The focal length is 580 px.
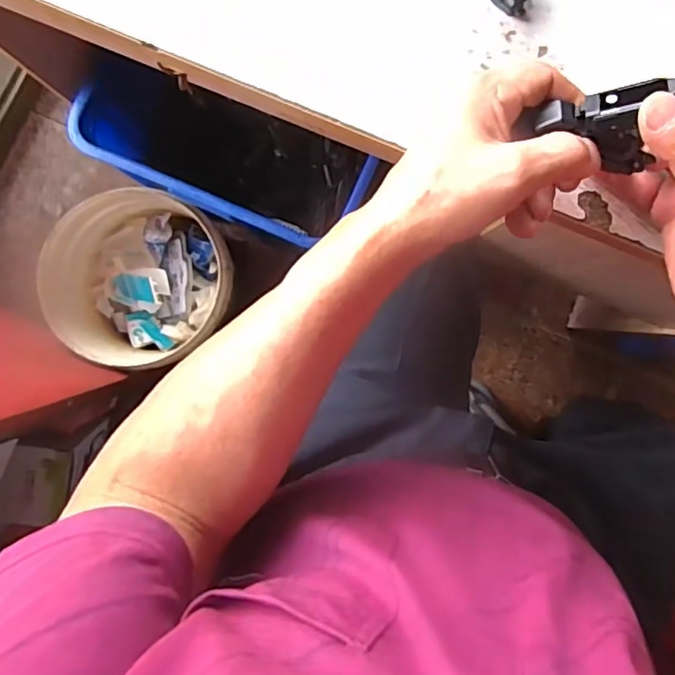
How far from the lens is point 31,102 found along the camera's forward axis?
1.07 m

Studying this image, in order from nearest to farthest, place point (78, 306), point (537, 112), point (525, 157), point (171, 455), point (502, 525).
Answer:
point (525, 157), point (537, 112), point (171, 455), point (502, 525), point (78, 306)

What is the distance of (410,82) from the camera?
1.143 feet

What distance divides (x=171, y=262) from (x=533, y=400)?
0.73 meters

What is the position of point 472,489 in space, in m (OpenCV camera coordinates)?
(0.094, 0.097, 0.409)

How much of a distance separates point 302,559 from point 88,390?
461 millimetres

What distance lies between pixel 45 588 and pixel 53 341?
658 millimetres

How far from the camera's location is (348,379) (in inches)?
20.34

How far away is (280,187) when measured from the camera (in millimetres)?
1013

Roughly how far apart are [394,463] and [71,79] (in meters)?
0.68

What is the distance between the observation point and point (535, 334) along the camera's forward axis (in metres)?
1.15

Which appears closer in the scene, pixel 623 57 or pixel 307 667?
pixel 307 667

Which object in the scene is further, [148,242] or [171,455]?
[148,242]

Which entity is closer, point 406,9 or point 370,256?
point 370,256

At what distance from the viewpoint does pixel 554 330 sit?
1.14 meters

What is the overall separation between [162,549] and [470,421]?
10.34 inches

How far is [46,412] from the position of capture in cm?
66.1

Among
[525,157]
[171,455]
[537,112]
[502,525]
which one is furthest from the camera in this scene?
[502,525]

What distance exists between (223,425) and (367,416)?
0.19m

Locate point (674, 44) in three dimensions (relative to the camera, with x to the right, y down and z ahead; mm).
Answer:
(224, -194, 341)

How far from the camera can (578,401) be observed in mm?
1041

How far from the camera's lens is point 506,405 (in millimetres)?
1160

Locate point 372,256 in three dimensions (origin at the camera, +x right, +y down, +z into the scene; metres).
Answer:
(0.019, -0.043, 0.288)
